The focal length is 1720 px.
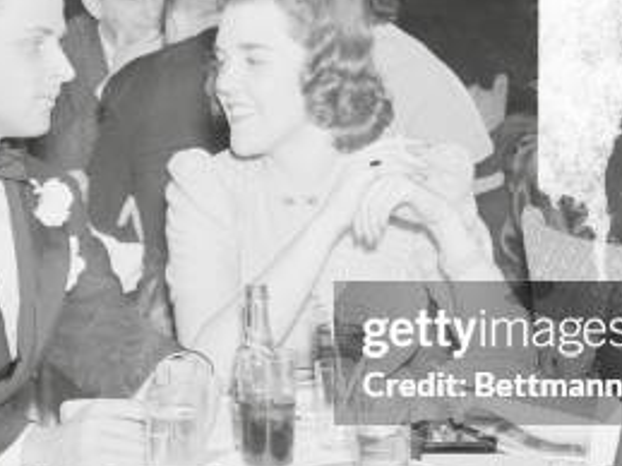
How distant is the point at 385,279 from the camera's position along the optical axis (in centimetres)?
302

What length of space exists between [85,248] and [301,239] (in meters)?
0.38

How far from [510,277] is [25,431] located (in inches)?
36.2

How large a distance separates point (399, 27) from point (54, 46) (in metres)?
0.61

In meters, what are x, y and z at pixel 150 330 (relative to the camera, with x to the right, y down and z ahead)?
(-0.29, 0.17, 3.04)

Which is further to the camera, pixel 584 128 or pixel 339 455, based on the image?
pixel 584 128

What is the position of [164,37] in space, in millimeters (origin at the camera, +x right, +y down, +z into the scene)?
(-266, -356, 3106)

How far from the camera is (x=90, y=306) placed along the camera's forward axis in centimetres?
302

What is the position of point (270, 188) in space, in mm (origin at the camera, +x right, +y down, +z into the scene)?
(-72, -79, 3036)

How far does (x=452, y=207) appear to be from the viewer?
3099 mm

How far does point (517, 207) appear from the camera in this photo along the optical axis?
3118 mm

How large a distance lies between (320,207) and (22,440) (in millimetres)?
681

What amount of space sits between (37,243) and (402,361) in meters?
0.67

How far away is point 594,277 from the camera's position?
314cm

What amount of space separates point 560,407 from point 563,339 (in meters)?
0.13

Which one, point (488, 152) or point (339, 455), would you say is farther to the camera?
point (488, 152)

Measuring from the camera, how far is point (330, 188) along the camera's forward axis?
3052 millimetres

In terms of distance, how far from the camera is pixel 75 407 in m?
2.88

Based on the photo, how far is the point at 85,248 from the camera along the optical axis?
3.02 m

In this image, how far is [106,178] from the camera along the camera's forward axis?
306 centimetres
